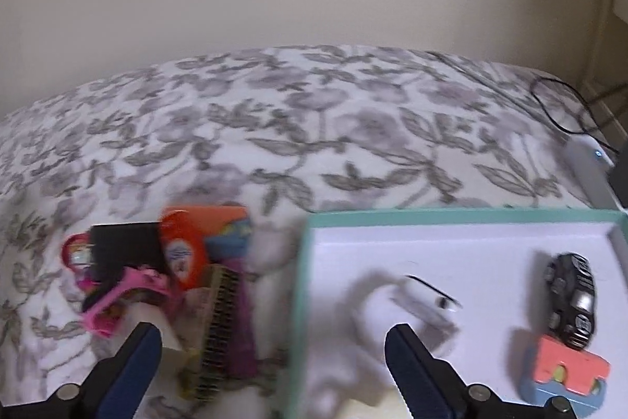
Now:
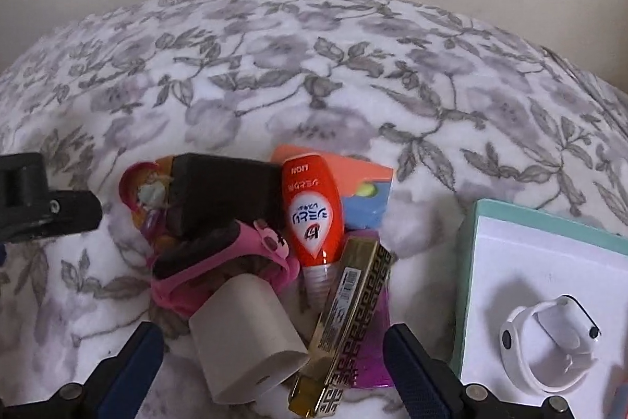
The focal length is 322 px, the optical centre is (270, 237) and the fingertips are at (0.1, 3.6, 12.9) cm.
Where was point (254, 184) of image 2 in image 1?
[141, 240]
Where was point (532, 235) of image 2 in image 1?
[381, 232]
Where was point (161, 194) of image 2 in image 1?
[88, 257]
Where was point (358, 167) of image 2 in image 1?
[219, 213]
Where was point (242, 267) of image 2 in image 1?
[135, 298]
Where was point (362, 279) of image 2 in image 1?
[213, 294]
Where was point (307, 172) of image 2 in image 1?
[174, 225]
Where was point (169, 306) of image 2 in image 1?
[94, 332]
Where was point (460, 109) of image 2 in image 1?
[326, 139]
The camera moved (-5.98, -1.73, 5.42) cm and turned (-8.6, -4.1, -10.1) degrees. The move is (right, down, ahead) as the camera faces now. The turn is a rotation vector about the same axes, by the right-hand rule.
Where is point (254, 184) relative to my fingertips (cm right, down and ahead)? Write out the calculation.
Same point in image 1: (141, 240)
Lens distortion: too large to triangulate
Depth ≈ 14.9 cm
Right of the camera = (x - centre x) × depth / focal length = (254 - 270) × 14.9 / 322 = -0.7 cm
Down from the camera = (y - centre y) × depth / focal length = (184 - 237) × 14.9 / 322 = -2.5 cm
From the fingertips = (right, down, depth) - fingertips = (-0.7, -2.5, 14.9) - (0.1, 3.6, 12.9) = (-0.8, -6.1, 2.0) cm
Between the fingers? no
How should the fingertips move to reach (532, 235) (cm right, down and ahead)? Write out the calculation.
Same point in image 1: (381, 232)
Lens distortion: too large to triangulate
Depth ≈ 13.7 cm
Right of the camera ≈ 14.8 cm
Down from the camera ≈ -0.1 cm
From the fingertips = (right, down, depth) - fingertips = (14.8, -0.1, 13.7) - (0.1, 3.6, 12.9) = (14.7, -3.7, 0.8) cm
Between the fingers? no
